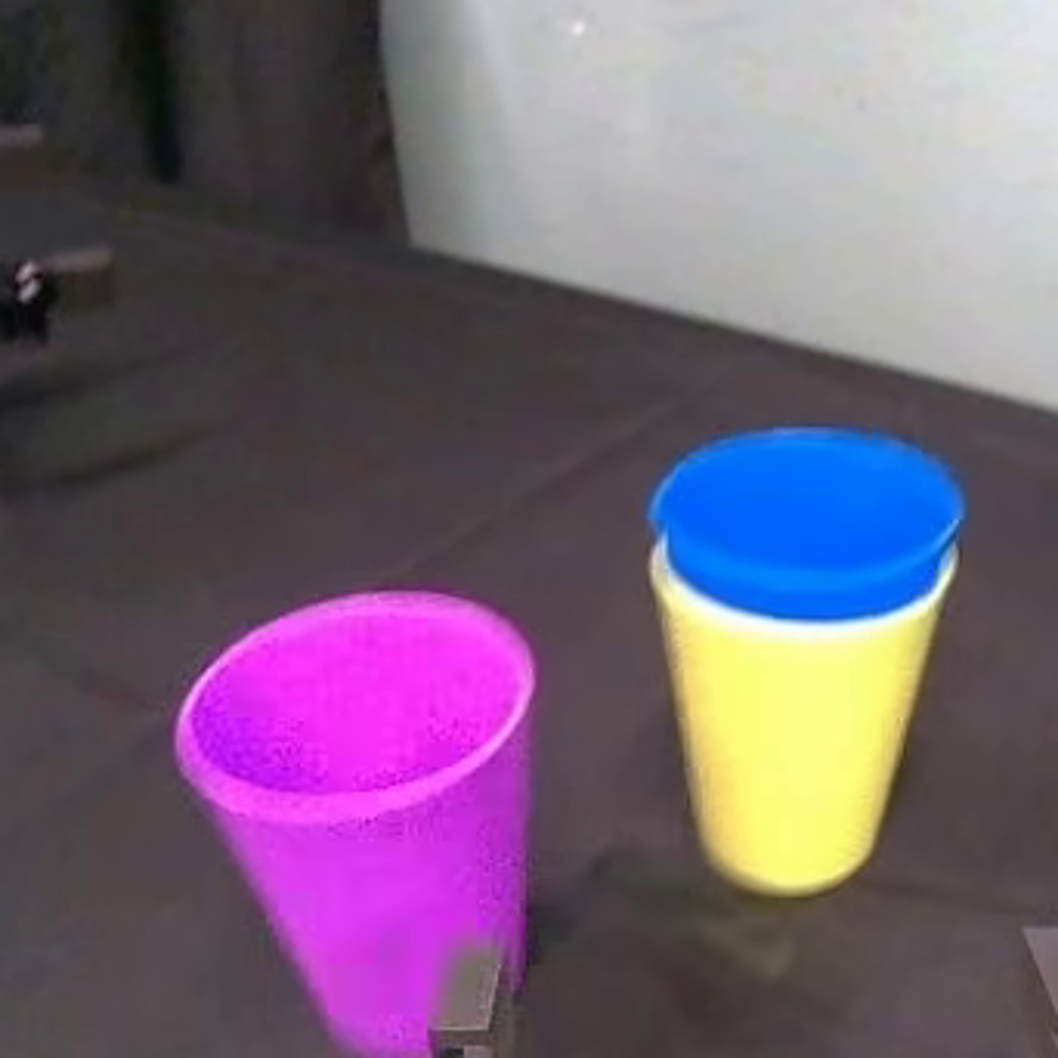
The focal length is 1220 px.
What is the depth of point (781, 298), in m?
0.887
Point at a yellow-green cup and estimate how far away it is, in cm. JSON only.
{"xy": [796, 744], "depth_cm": 25.6}
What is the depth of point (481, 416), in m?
0.514
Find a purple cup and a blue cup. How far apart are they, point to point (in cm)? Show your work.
Purple cup: at (369, 808), depth ≈ 20.3 cm
Blue cup: at (805, 524), depth ≈ 28.5 cm
Difference across the image ≈ 10.0 cm
Depth difference = 28.5 - 20.3 = 8.2 cm
Distance = sqrt(difference across the image^2 + depth difference^2) = sqrt(10.0^2 + 8.2^2) = 12.9 cm
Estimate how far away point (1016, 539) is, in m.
0.428
